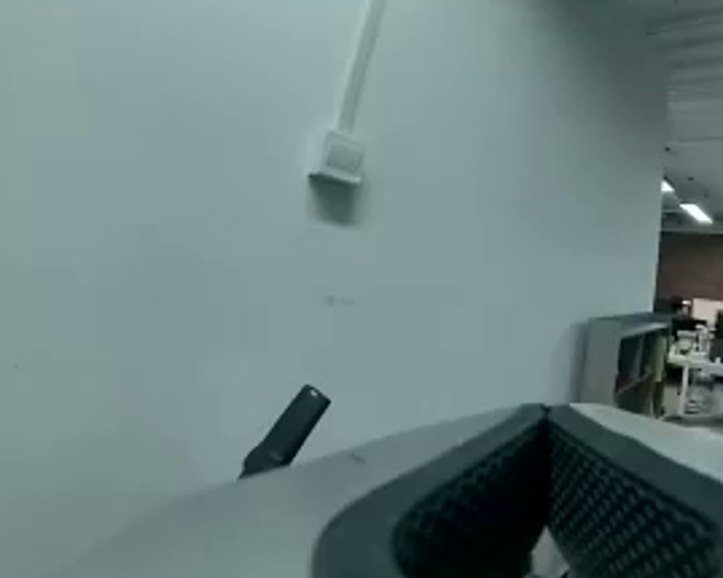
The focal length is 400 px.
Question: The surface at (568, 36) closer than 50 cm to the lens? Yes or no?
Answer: No

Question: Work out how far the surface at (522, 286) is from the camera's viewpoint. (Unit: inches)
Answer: 45.5

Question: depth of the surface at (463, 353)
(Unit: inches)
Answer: 41.4

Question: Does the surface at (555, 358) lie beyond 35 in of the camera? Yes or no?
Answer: Yes

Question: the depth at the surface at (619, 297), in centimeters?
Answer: 156.0

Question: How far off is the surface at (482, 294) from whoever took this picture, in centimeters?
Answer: 106.4

